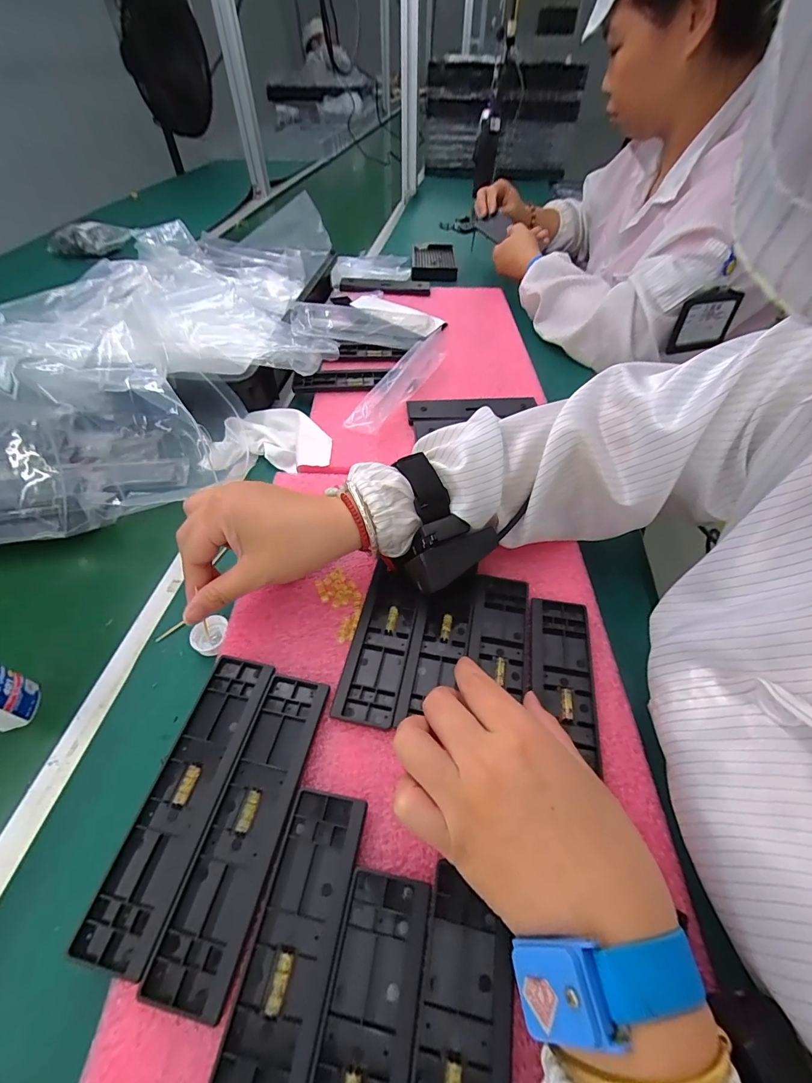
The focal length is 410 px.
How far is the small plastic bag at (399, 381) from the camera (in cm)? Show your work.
Opposite edges: (443, 332), (349, 429)
Real size ≈ 17.6 cm
Size in the image = √((443 - 349)² + (429 - 332)²) = 135 px
Distance from the camera = focal length · real size / size in the image = 410 · 17.6 / 135 = 53.5 cm
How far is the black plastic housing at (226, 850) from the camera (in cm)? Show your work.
Opposite edges: (290, 678), (177, 1012)
Real size ≈ 20.8 cm
Size in the image = √((290 - 177)² + (1012 - 678)²) = 353 px
Distance from the camera = focal length · real size / size in the image = 410 · 20.8 / 353 = 24.2 cm
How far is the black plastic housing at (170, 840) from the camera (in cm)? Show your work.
Opposite edges: (237, 660), (103, 968)
Real size ≈ 20.5 cm
Size in the image = √((237 - 103)² + (968 - 660)²) = 336 px
Distance from the camera = focal length · real size / size in the image = 410 · 20.5 / 336 = 25.0 cm
